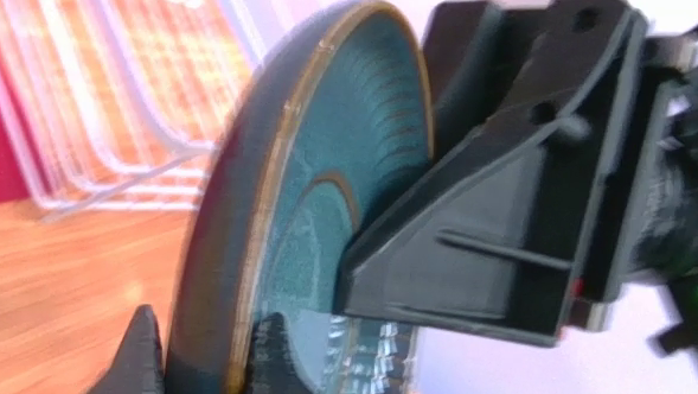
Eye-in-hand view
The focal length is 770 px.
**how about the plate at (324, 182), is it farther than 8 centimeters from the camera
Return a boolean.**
True

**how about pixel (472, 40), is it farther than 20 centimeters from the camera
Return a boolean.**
True

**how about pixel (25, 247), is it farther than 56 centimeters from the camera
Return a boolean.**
False

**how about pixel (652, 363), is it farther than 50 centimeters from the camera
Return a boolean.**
True

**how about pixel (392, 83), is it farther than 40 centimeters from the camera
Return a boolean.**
False

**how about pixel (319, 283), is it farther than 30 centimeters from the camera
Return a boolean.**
False

